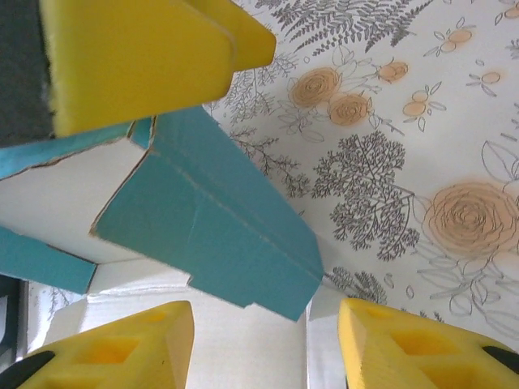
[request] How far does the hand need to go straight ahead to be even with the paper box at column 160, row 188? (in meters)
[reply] approximately 0.009 meters
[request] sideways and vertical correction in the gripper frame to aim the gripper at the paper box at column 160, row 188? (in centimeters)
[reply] 2.8 centimeters left, 3.7 centimeters up
